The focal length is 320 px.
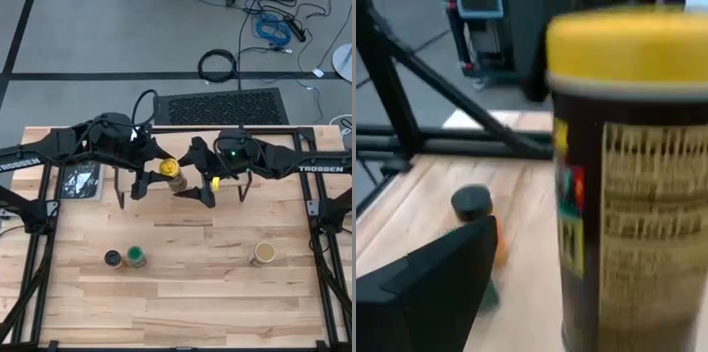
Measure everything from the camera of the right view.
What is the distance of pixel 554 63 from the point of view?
67mm

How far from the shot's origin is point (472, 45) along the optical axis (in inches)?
106.03

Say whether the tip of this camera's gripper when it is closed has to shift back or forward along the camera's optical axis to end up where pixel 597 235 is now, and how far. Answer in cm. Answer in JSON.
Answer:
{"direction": "back", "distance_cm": 3.1}

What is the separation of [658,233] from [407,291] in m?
0.05

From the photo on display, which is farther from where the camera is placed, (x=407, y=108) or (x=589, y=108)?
(x=407, y=108)

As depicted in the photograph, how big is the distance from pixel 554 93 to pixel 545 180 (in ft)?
1.63

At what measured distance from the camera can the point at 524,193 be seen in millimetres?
547

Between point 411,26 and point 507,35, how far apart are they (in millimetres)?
2141

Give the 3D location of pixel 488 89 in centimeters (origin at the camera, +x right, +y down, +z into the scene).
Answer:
(-35.5, -73.8, 279.9)

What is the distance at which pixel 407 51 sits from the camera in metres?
0.55

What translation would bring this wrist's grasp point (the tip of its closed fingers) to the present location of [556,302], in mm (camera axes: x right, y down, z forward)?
(3, 134, 275)

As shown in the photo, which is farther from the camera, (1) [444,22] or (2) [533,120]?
(1) [444,22]

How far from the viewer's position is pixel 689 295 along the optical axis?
0.08 m

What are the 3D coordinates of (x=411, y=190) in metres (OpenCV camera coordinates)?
(-0.207, 0.025, 0.594)

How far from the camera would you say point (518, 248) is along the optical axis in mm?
455

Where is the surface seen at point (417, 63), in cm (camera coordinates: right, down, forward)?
(-18.5, -18.5, 55.5)

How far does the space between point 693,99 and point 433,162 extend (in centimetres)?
63.5

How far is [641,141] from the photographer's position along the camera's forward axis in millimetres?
59

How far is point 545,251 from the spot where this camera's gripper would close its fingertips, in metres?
0.35

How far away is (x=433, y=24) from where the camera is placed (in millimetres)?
4191

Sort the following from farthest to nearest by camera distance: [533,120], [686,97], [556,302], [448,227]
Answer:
[533,120]
[448,227]
[556,302]
[686,97]

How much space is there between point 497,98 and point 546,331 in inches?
95.98

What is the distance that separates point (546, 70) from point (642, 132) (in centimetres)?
2.8

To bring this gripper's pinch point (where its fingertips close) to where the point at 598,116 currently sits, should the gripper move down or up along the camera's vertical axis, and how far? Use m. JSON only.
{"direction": "up", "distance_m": 0.031}

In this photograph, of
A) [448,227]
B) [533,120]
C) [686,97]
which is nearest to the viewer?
[686,97]

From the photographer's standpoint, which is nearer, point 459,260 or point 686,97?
point 686,97

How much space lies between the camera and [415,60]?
1.819ft
